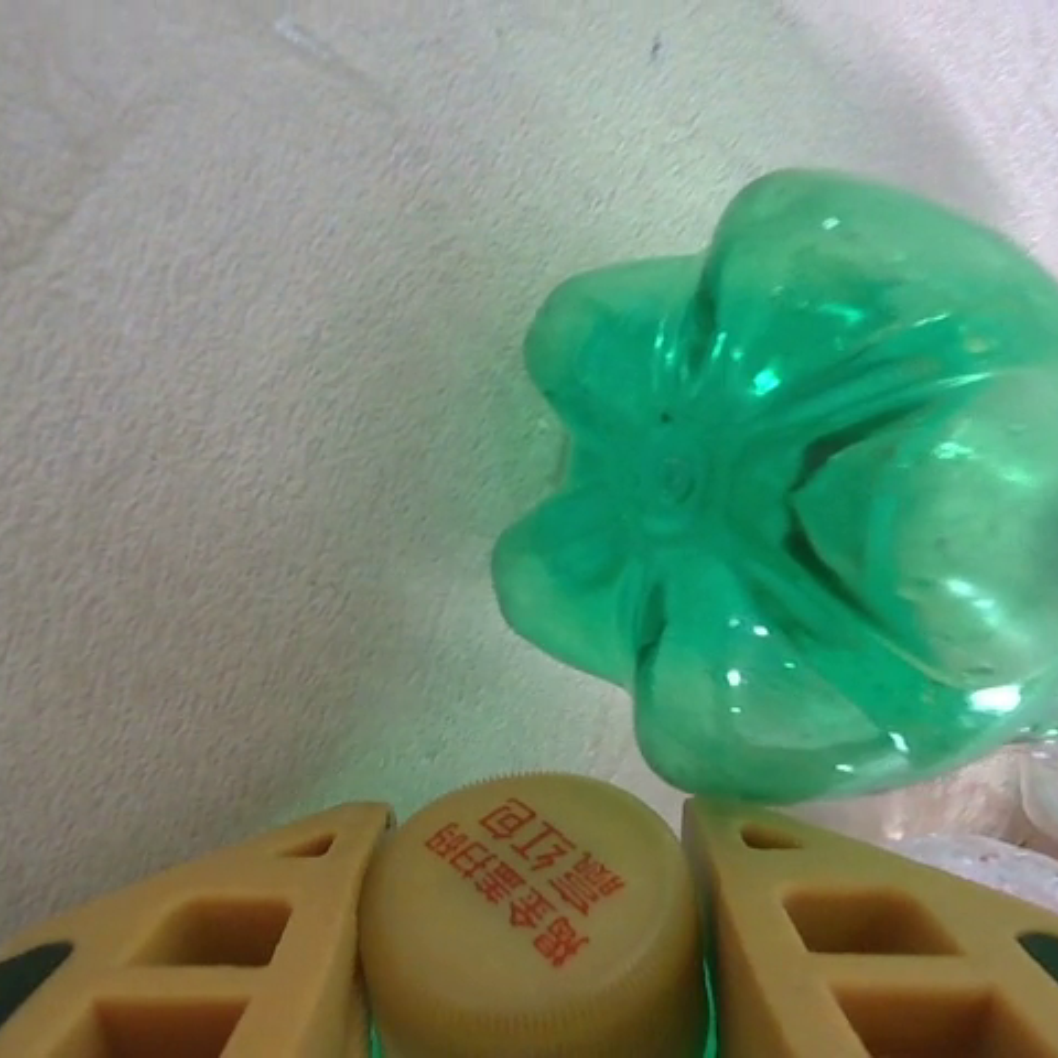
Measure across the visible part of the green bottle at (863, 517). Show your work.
True size ~ 5.6 cm
Endpoints: (763, 178), (938, 772)
Size in pixels = sqrt((938 - 763)**2 + (772 - 178)**2) = 619 px
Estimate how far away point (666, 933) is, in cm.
6.8
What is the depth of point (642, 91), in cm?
10.6
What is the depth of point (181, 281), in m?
0.078
